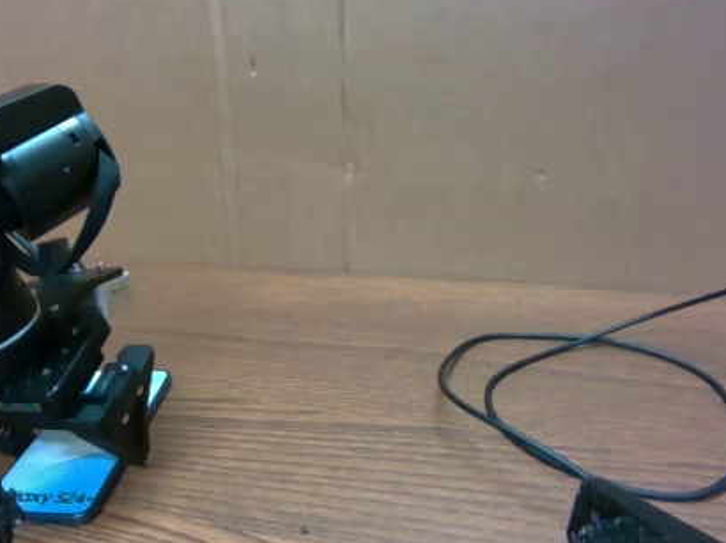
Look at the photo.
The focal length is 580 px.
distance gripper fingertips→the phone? 319 millimeters
